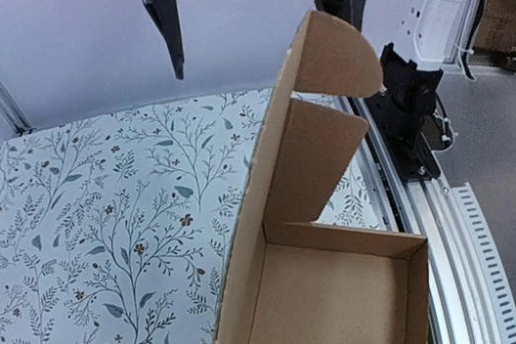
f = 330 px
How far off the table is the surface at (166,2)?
Its height is 0.321 m.
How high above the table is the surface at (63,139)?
Its height is 0.000 m.
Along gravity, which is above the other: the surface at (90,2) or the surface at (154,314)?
It's the surface at (90,2).
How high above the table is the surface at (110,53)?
Its height is 0.093 m.
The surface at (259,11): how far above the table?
It's 0.122 m up.
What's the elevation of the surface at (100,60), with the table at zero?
It's 0.084 m up.
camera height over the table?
The camera is at 0.382 m.
